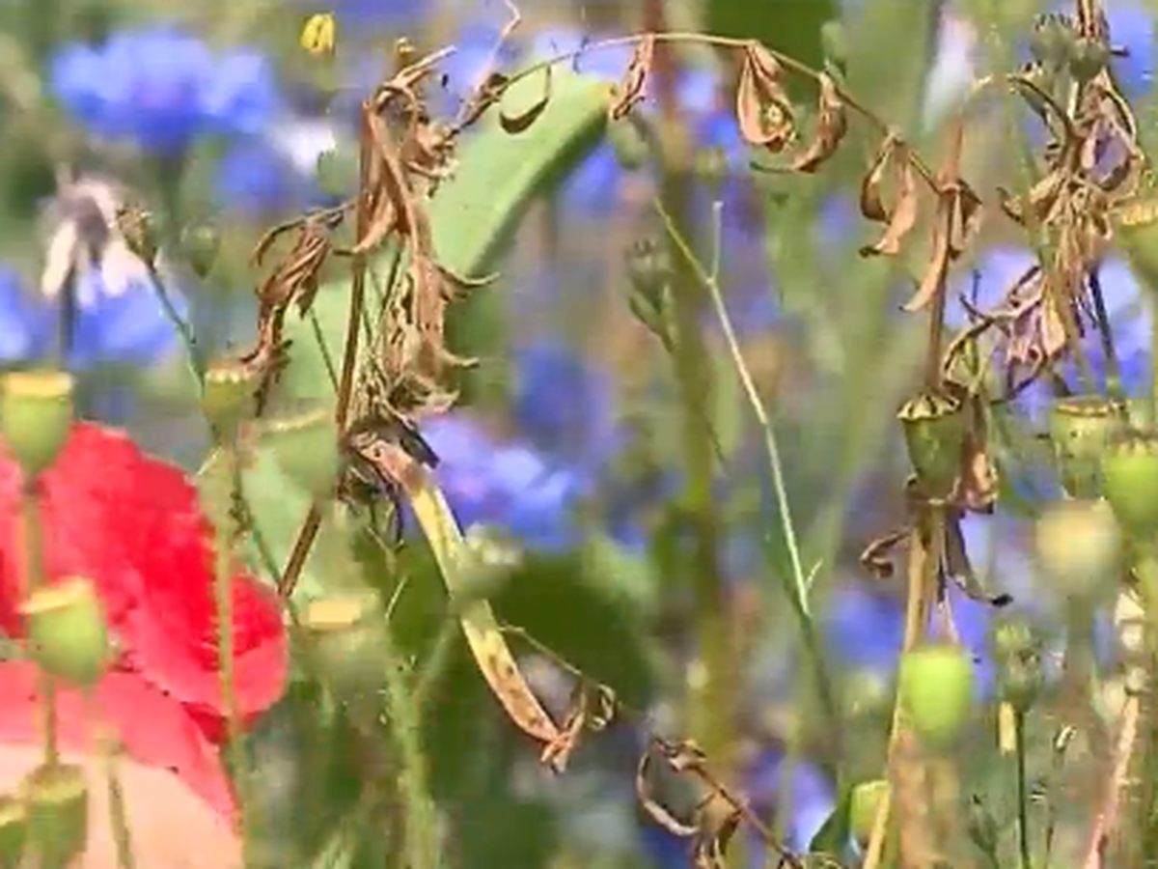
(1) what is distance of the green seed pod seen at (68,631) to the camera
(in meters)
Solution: It's about 0.467 meters away.
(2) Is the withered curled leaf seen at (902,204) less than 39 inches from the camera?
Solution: yes
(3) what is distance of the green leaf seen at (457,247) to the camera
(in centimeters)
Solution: The depth is 69.3 centimeters.
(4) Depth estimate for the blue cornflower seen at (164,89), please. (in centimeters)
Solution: Somewhere near 74.4 centimeters.
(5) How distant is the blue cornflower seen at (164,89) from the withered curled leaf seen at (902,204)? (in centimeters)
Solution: Close to 25.9 centimeters.
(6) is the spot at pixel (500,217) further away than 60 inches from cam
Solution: no
